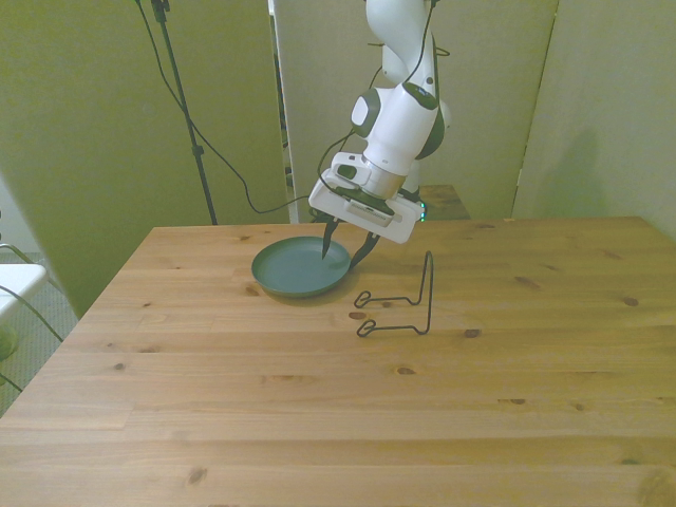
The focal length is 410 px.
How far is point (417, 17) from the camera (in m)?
0.752
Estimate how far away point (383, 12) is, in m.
0.748
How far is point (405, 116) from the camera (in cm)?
63.1
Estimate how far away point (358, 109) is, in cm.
71.9
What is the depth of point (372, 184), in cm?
68.8
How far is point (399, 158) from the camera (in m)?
0.667
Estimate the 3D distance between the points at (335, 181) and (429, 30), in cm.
35.4
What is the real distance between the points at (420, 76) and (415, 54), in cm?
4.4
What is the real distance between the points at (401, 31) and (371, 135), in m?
0.234
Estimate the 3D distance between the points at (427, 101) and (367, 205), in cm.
20.1
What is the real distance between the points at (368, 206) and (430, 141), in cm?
16.9
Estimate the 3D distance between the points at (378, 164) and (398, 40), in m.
0.285
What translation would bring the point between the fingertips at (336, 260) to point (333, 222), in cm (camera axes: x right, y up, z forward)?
-0.6, 7.2, -5.4
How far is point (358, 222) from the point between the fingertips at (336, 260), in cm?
10.6
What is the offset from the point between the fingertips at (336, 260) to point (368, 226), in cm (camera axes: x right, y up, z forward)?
5.9, 6.4, -6.4
